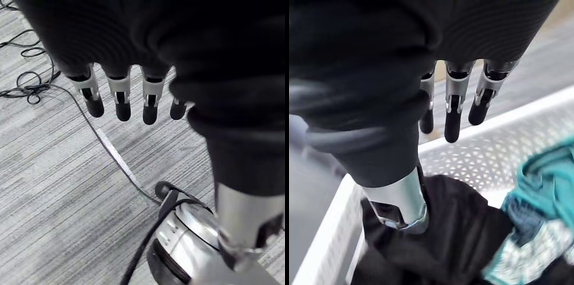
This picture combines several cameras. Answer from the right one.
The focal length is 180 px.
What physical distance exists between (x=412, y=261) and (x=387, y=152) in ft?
0.505

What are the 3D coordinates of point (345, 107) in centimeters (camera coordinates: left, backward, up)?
(2.3, -4.7, 0.9)

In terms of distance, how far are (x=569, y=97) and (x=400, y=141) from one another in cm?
20.5

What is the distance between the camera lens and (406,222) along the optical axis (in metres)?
0.090

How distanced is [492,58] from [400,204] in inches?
2.94

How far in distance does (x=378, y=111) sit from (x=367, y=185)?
0.033 metres

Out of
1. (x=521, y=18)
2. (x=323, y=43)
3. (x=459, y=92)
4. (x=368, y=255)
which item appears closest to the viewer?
(x=323, y=43)

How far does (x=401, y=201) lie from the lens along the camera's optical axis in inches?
3.13

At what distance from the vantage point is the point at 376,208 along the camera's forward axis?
83 millimetres

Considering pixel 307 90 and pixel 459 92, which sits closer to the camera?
pixel 307 90

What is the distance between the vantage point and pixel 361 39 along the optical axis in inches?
1.61

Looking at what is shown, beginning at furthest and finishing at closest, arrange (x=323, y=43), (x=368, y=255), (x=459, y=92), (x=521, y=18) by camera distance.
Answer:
(x=368, y=255) > (x=459, y=92) > (x=521, y=18) > (x=323, y=43)

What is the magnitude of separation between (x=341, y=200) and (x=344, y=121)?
191 mm

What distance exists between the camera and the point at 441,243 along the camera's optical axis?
6.69 inches

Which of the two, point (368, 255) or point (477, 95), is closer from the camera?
point (477, 95)

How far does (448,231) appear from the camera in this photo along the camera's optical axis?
0.176m

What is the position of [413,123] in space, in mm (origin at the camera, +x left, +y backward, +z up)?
(6, -61, 6)

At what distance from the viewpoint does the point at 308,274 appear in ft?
0.497

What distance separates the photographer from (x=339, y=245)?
7.08 inches

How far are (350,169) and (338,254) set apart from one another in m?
0.170

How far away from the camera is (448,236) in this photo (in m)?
0.173

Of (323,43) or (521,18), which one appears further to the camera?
(521,18)

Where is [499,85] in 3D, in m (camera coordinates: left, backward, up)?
(-0.048, -0.132, 0.040)
